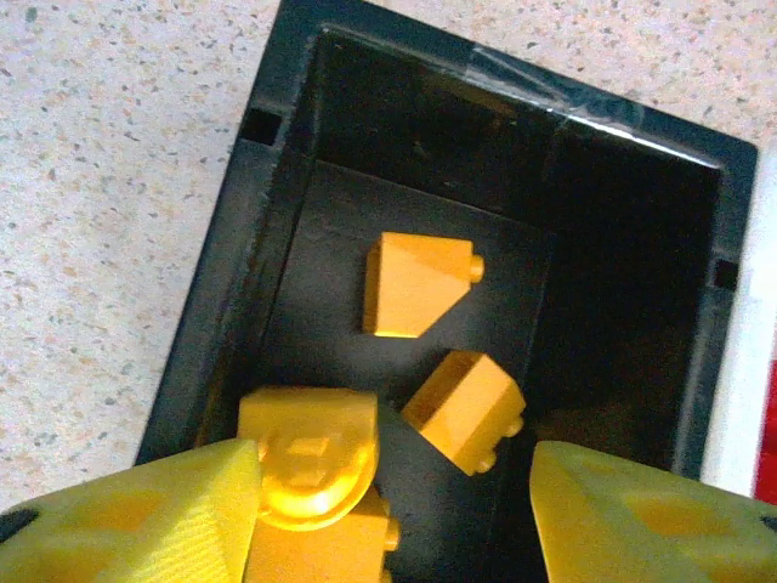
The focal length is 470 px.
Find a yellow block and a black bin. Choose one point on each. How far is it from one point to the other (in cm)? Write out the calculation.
Yellow block: at (468, 406), depth ≈ 14.3 cm
Black bin: at (600, 205), depth ≈ 14.8 cm
Offset across the image ≈ 7.5 cm
Depth offset = 14.8 - 14.3 = 0.5 cm
Distance = √(offset across the image² + depth offset²) = √(7.5² + 0.5²) = 7.5 cm
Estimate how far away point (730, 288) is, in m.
0.111
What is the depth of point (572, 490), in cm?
7.4
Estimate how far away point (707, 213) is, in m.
0.115
